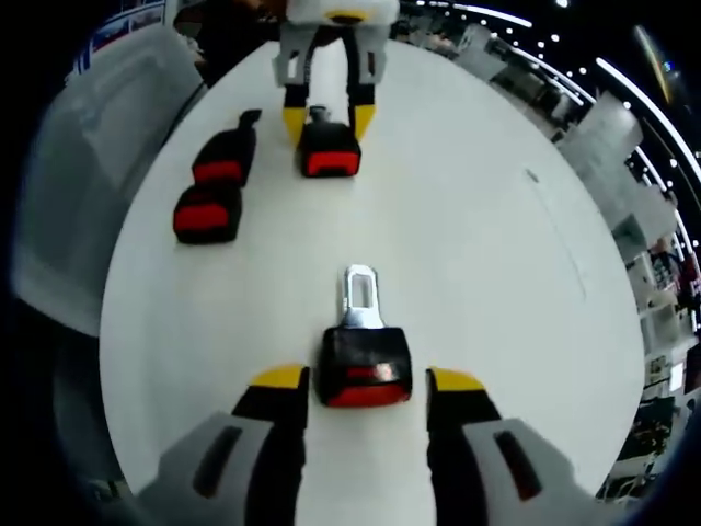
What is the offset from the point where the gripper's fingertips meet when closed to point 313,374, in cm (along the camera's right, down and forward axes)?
(-3.1, 0.2, 0.3)

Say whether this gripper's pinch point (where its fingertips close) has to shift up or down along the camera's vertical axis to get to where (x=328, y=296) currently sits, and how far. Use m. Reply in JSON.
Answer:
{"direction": "up", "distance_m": 0.043}

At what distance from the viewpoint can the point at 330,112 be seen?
0.257 metres

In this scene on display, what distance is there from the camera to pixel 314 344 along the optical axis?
13.6 centimetres

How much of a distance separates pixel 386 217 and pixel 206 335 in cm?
16.5

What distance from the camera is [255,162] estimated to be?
0.633ft

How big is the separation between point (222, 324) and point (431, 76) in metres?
0.820

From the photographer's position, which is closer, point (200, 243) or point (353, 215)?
point (200, 243)

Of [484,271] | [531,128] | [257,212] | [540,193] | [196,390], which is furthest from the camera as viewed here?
[531,128]

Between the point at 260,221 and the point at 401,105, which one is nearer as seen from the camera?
the point at 260,221

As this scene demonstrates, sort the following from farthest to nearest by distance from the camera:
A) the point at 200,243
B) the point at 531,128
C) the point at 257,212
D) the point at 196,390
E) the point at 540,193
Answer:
the point at 531,128
the point at 540,193
the point at 257,212
the point at 200,243
the point at 196,390

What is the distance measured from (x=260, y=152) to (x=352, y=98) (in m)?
0.106

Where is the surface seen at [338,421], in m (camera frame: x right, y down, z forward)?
(-0.011, 0.092, 0.118)

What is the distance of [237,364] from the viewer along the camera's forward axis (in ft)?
0.391

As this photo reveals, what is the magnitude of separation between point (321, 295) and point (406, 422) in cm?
10.3

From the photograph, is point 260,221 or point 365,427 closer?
point 365,427

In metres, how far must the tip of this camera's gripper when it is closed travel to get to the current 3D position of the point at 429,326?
0.061

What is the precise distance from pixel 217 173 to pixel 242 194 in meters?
0.030

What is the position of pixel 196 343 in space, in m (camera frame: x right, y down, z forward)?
(-0.104, 0.048, 0.117)

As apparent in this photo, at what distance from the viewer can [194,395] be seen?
0.102m

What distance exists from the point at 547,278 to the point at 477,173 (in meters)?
0.166

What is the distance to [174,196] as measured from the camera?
0.520 ft

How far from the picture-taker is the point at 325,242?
0.555ft

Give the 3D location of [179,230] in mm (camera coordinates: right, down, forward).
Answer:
(-128, -27, 128)

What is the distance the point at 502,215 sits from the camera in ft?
0.783

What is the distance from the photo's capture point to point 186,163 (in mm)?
178

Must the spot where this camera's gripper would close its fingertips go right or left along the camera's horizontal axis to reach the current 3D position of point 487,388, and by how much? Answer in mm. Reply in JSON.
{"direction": "right", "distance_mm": 98}
